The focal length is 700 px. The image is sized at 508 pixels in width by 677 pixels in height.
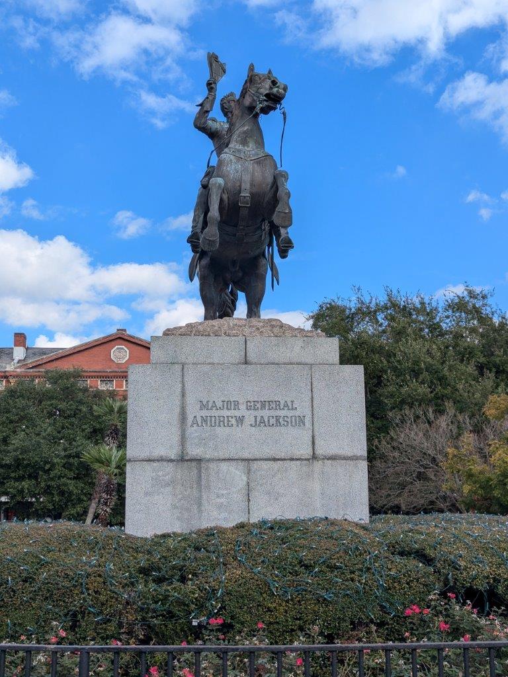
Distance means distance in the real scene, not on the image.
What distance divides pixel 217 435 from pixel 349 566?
10.5 feet

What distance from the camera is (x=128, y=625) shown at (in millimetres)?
4926

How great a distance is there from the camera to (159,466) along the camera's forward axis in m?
8.11

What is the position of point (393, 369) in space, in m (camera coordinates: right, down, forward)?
(6.48, 1.46, 32.72)

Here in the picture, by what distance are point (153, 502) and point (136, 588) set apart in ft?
9.78

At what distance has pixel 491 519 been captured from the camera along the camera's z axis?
29.2 feet

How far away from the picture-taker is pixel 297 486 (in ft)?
26.8

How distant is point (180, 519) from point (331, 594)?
10.6 ft

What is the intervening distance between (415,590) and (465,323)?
33815mm

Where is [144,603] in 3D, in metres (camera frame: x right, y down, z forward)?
(-0.77, 1.87, 4.94)

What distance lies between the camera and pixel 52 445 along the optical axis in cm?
3859

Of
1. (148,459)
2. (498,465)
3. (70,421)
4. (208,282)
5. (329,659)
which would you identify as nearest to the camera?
(329,659)

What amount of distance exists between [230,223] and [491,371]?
92.4 feet

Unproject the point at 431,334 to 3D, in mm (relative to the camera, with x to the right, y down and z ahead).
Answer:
(9248, -189, 36625)

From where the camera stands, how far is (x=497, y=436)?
94.0 feet

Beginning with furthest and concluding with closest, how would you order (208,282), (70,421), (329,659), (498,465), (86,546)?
(70,421)
(498,465)
(208,282)
(86,546)
(329,659)

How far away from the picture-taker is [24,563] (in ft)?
17.5

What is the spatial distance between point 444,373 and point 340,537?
89.3 ft

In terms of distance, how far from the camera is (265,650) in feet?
11.2

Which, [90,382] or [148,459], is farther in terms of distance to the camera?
[90,382]

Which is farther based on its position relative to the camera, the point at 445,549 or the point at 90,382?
the point at 90,382

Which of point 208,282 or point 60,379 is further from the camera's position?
point 60,379

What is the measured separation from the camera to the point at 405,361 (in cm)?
3203
